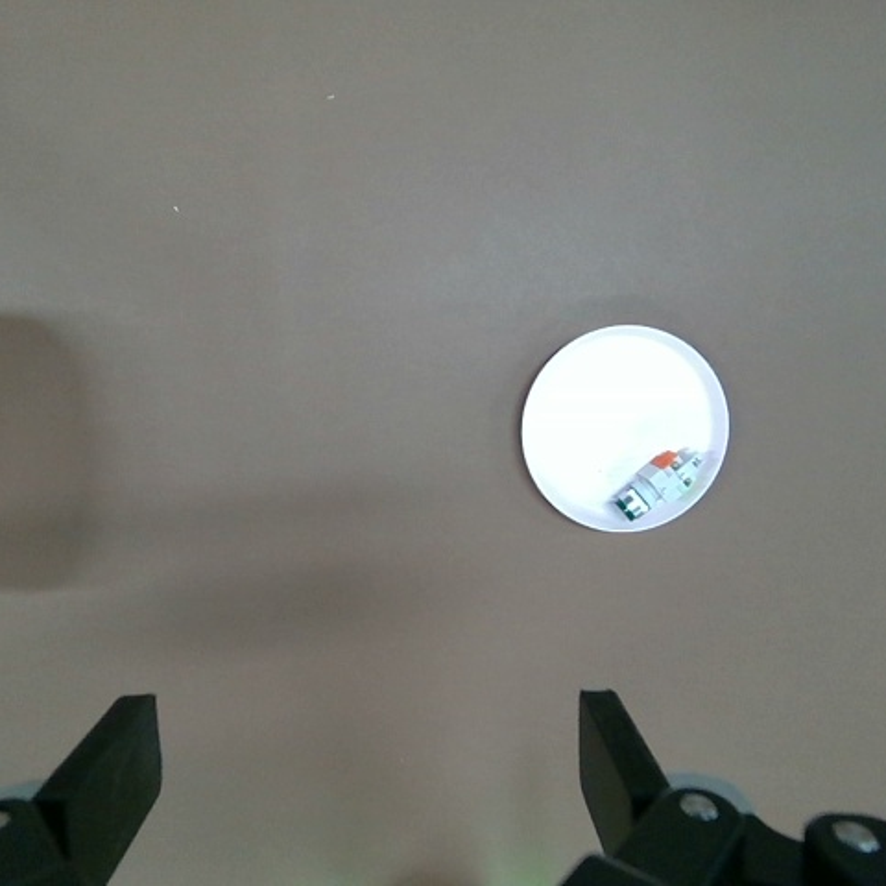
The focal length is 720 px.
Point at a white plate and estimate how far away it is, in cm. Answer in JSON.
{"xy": [606, 399], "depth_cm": 64.4}
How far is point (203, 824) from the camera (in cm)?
69.6
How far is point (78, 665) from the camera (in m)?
0.677
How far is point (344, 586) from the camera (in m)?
0.668
